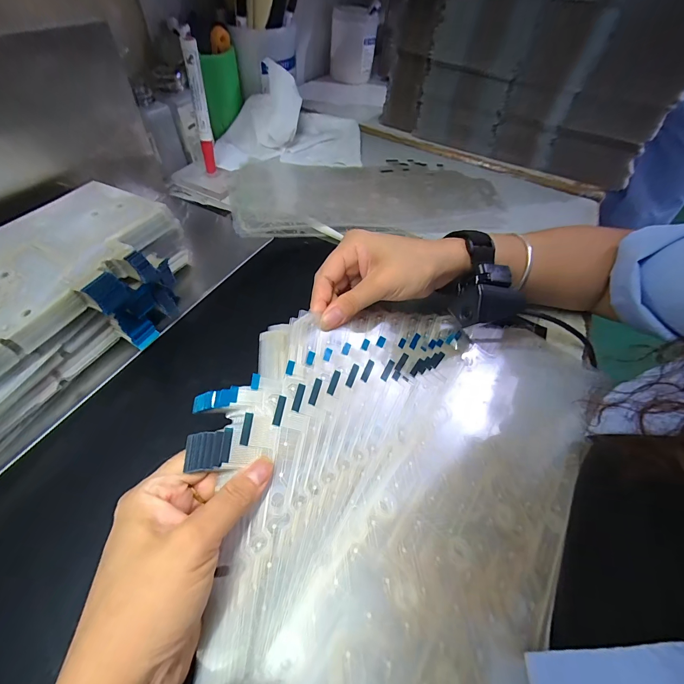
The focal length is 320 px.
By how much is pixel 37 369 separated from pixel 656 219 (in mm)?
1286

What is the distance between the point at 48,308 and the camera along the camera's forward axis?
0.745 ft

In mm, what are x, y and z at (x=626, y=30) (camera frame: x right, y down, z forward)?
(359, -394, 407)

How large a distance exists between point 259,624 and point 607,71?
70.0 centimetres

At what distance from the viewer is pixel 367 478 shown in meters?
0.219

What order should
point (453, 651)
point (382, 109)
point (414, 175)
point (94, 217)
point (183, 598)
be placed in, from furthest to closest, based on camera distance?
point (382, 109) > point (414, 175) > point (94, 217) > point (453, 651) > point (183, 598)

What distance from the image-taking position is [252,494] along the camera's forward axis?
18.4 cm

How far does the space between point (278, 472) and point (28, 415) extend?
0.190m

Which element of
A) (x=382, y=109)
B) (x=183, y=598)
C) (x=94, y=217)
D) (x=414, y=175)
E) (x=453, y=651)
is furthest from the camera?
(x=382, y=109)

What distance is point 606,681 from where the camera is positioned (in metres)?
0.142

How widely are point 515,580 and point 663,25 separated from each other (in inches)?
26.83

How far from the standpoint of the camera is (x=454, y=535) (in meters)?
0.207

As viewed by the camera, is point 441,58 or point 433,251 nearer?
point 433,251

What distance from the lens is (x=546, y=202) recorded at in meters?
0.493

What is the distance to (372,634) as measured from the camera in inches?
6.72

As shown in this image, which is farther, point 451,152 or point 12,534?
point 451,152

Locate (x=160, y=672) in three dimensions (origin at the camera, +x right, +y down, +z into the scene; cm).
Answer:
(-7.7, 13.9, 13.6)

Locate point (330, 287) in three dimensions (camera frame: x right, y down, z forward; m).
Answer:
(-0.009, -0.044, 0.263)

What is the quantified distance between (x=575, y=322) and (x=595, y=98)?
0.352m

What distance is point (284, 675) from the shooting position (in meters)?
0.159

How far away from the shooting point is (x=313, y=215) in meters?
0.417

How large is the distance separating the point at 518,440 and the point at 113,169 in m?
0.477

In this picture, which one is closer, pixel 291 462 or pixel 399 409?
pixel 291 462
